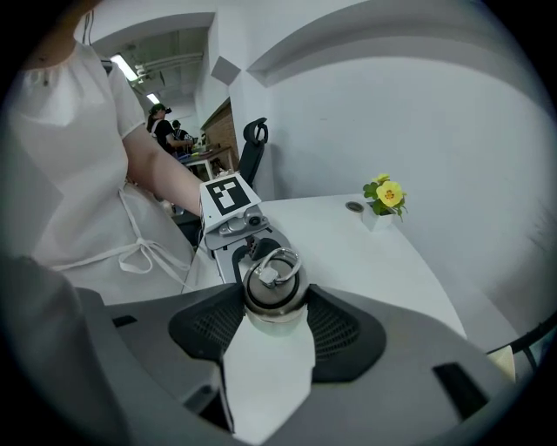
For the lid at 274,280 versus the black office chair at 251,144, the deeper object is the black office chair.
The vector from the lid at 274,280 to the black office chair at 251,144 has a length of 0.870 m.
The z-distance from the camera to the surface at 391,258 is 0.266 m.
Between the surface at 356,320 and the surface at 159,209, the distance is 0.373 m.
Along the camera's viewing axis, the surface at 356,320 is 0.045 m out.
